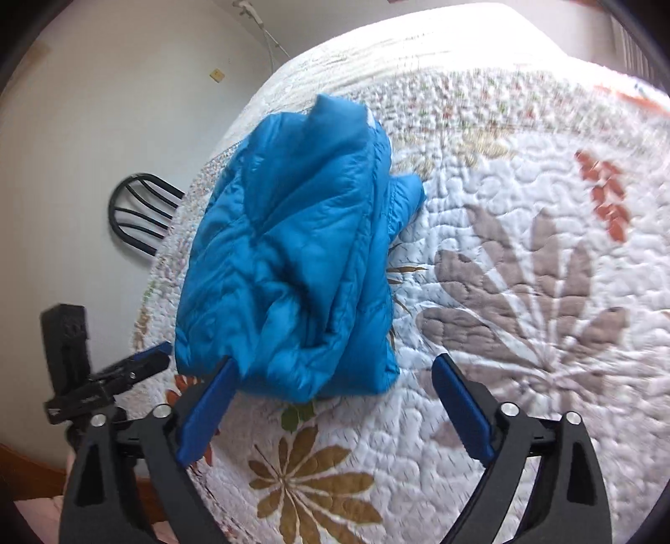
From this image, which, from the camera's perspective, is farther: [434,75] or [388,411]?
[434,75]

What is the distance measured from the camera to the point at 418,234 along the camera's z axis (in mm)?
205

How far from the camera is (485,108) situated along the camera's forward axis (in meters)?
0.206

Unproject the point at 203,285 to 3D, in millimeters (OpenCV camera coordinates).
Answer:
(-101, 1, 179)

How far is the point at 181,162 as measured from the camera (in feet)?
3.448

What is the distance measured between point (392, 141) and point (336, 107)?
0.154 meters

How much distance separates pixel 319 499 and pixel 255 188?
0.848ft

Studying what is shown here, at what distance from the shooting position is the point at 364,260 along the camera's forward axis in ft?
0.448

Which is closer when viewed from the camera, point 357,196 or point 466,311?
point 357,196

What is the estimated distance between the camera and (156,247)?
3.329 feet

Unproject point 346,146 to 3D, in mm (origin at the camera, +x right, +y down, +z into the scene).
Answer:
(6, -79, 133)

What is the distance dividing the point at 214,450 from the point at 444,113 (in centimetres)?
48.6

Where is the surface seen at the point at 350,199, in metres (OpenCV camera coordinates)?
(0.008, -0.044, 0.129)

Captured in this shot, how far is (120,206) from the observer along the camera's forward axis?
829 millimetres

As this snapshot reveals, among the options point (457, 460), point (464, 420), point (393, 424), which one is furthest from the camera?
point (393, 424)

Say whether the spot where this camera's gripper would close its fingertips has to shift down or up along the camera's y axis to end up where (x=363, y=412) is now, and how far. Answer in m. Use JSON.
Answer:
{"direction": "down", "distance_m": 0.058}

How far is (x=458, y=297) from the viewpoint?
0.553 feet

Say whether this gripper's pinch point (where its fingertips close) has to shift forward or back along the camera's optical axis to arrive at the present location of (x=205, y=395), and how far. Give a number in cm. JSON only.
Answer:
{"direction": "back", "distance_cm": 4.9}

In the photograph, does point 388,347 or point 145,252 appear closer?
point 388,347

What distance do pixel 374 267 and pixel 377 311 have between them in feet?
0.086

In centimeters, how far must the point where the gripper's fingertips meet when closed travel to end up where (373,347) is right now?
2.9

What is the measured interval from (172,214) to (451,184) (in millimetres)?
1261

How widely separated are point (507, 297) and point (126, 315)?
1.397 m

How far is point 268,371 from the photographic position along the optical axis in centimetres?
10.9

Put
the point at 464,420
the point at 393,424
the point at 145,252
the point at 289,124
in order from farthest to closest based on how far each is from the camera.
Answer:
the point at 145,252 → the point at 289,124 → the point at 393,424 → the point at 464,420

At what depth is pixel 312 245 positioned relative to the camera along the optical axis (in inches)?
4.84

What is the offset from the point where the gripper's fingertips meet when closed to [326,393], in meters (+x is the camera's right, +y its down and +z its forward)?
(-0.007, 0.043, 0.047)
